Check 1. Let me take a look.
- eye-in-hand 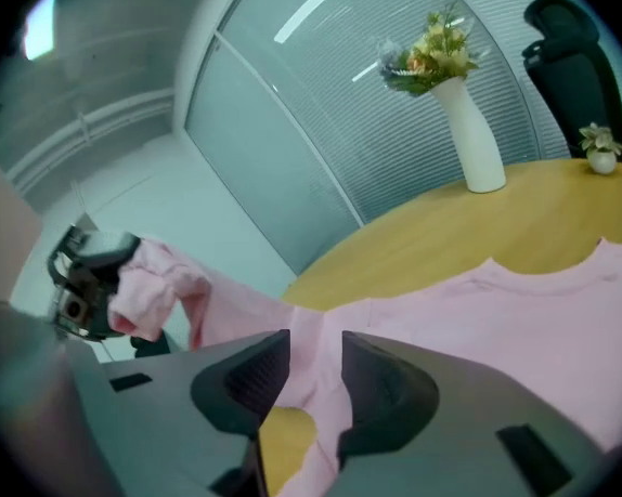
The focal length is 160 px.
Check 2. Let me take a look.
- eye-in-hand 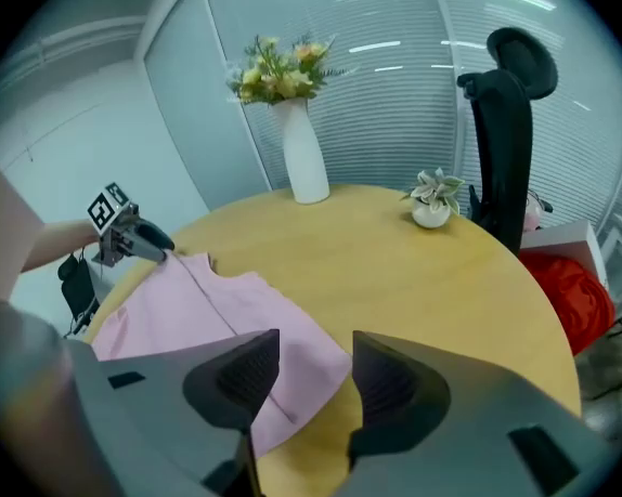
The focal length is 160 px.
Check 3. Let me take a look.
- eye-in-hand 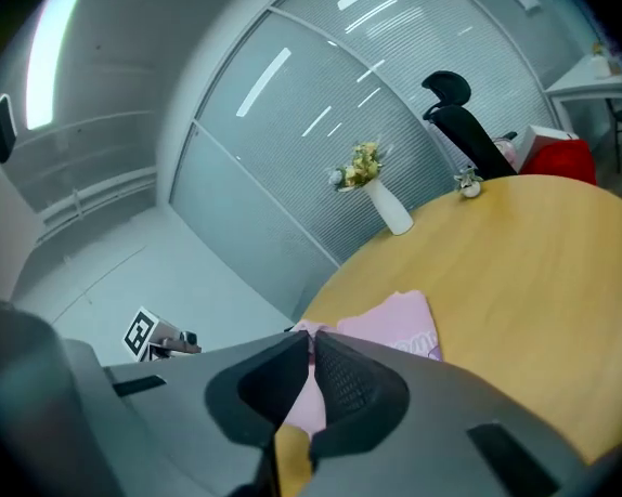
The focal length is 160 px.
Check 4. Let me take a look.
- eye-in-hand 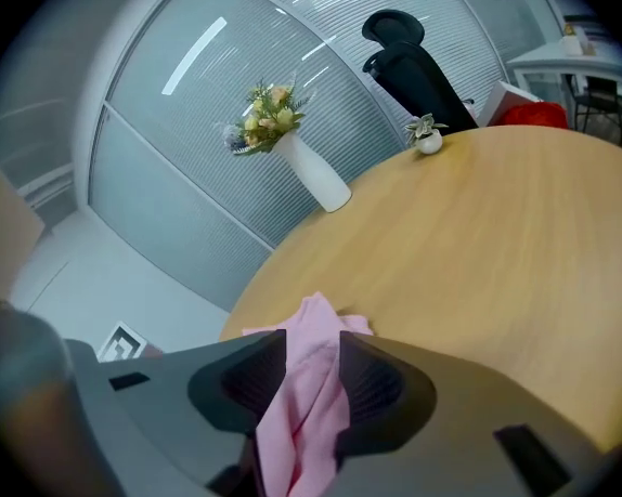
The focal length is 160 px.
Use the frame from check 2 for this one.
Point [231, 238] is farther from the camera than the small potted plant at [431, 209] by 16.1 centimetres.
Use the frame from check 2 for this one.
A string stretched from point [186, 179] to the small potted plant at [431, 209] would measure 206.8 centimetres.
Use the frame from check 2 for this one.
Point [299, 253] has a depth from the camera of 25.2 centimetres.
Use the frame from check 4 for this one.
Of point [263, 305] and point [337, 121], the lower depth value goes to point [263, 305].
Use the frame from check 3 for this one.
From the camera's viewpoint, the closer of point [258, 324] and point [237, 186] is point [237, 186].
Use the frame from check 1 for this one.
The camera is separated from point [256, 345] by 7.6 centimetres.
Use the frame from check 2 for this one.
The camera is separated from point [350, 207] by 33.7 centimetres.
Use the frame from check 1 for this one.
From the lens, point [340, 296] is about 28.7 centimetres away.
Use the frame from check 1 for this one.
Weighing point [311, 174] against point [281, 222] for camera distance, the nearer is point [311, 174].
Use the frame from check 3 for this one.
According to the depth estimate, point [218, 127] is 105.8 centimetres from the camera.
